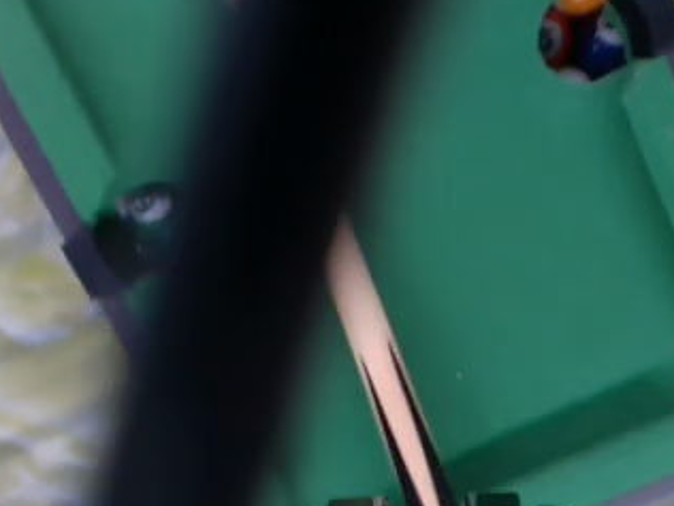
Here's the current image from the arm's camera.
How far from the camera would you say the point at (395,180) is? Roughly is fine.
approx. 365 millimetres
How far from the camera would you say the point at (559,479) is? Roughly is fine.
approx. 364 millimetres
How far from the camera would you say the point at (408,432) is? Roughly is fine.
approx. 350 millimetres
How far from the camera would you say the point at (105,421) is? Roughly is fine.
approx. 442 millimetres
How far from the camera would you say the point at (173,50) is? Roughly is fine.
approx. 359 millimetres
